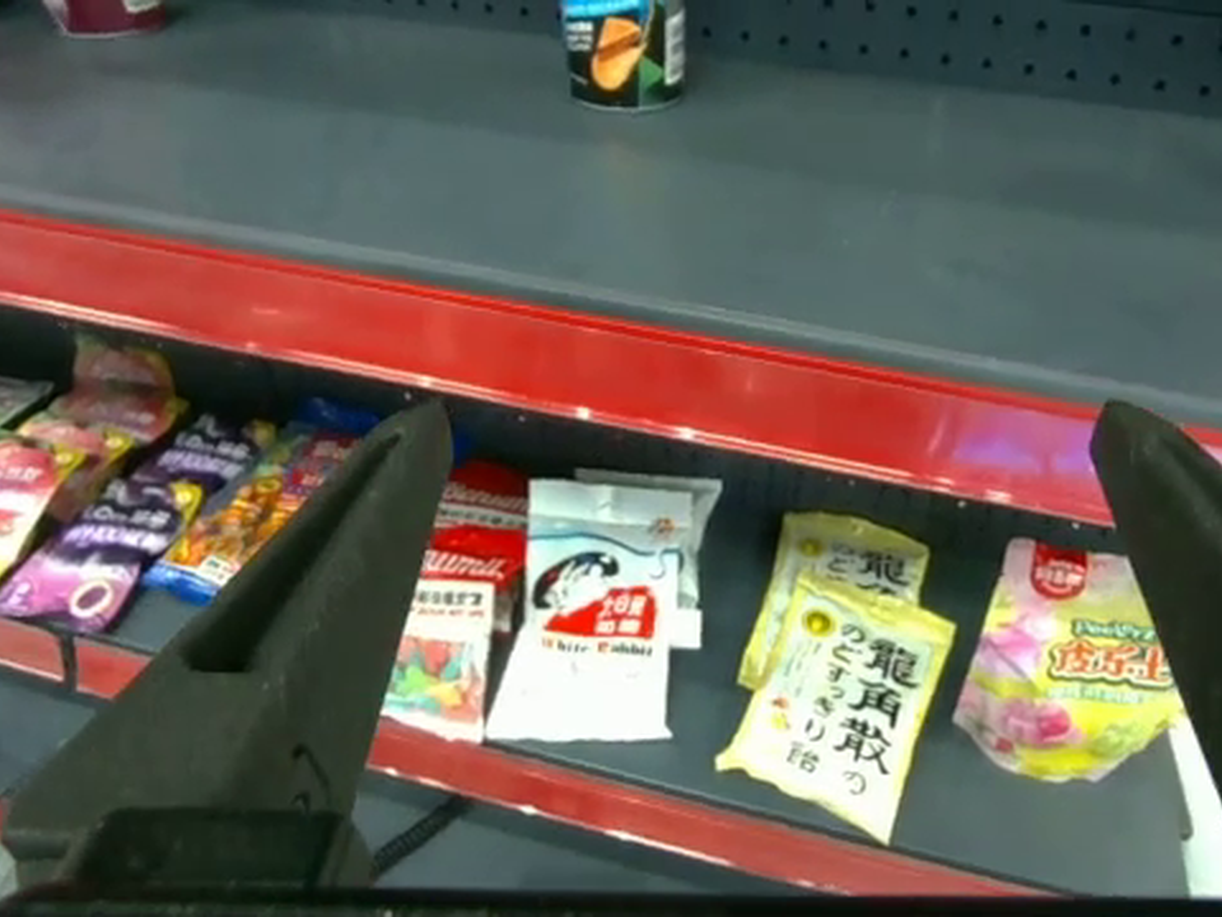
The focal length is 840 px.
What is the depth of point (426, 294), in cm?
32.0
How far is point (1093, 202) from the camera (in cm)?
40.1
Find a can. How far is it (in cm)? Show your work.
Pixel: (617, 77)
Edges: (568, 56), (683, 56)
Size in pixels = 683 - 568 = 115 px
Physical size ≈ 6.0 cm
Depth = focal length × physical size / size in pixels = 840 × 6.0 / 115 = 43.8 cm
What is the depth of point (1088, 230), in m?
0.378
